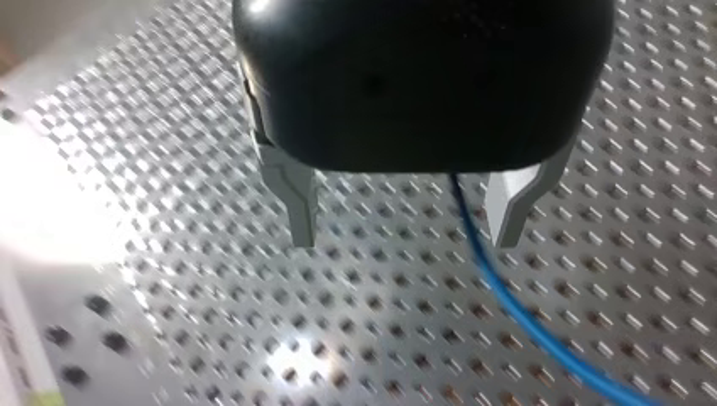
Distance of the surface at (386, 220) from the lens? The surface at (386, 220) sits about 12.1 inches away.
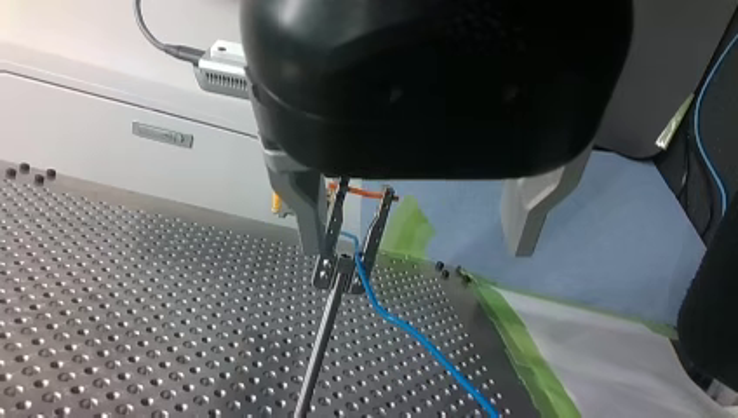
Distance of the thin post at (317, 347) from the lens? The thin post at (317, 347) sits about 12.0 inches away.
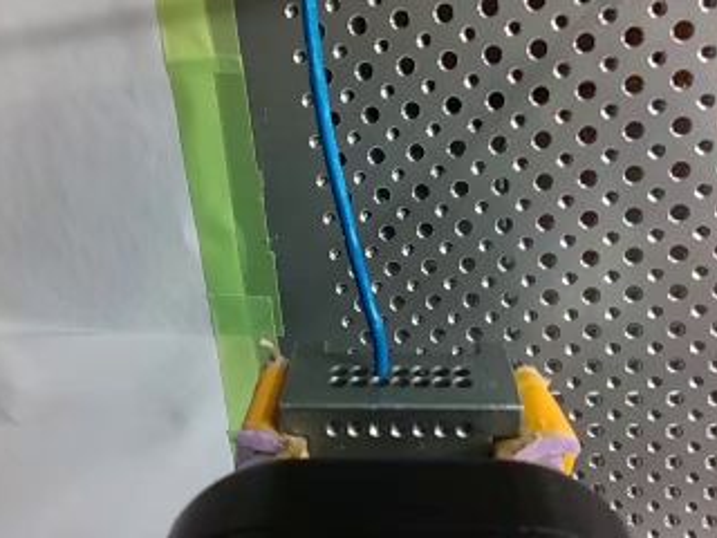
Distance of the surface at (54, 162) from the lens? The surface at (54, 162) sits about 15.6 inches away.
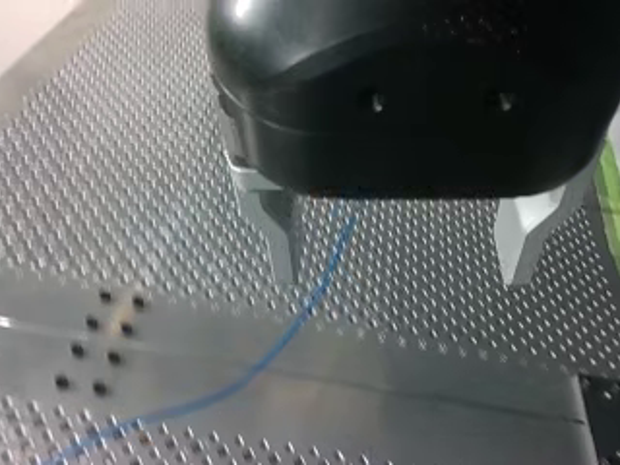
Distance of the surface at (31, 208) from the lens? The surface at (31, 208) sits about 24.7 inches away.
